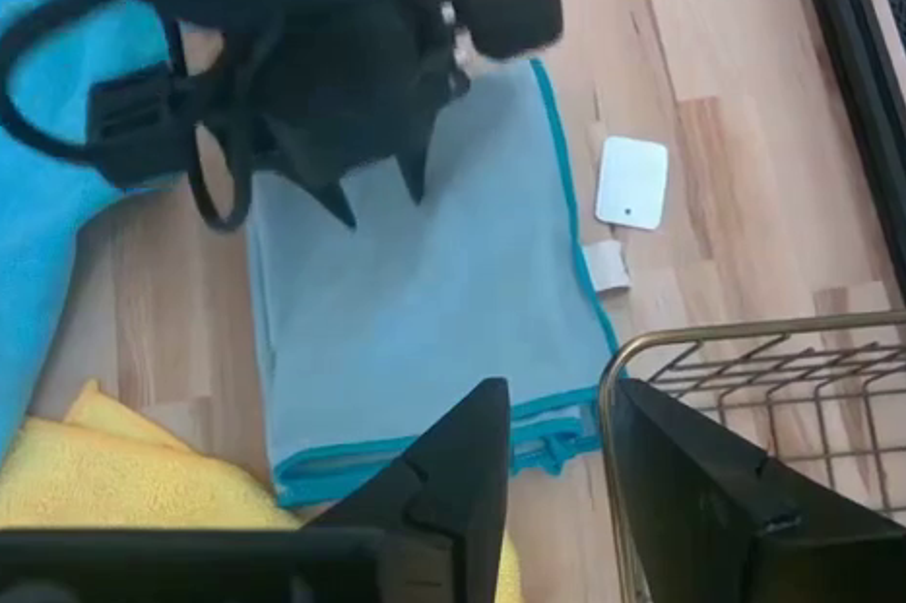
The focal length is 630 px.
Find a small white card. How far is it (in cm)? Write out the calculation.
Position in the image: (635, 159)
Opposite edges: (601, 178), (664, 187)
Span in pixels = sqrt((664 - 601)**2 + (187 - 178)**2) = 64 px
True span ~ 3.4 cm
Depth = focal length * true span / span in pixels = 630 * 3.4 / 64 = 33.5 cm
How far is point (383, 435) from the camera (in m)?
0.30
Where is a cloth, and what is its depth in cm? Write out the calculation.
Position in the image: (435, 299)
Opposite edges: (255, 304), (583, 260)
Span in pixels = sqrt((583 - 255)**2 + (304 - 260)**2) = 331 px
True span ~ 16.8 cm
Depth = focal length * true span / span in pixels = 630 * 16.8 / 331 = 32.0 cm
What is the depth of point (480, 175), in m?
0.33
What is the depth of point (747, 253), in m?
0.33
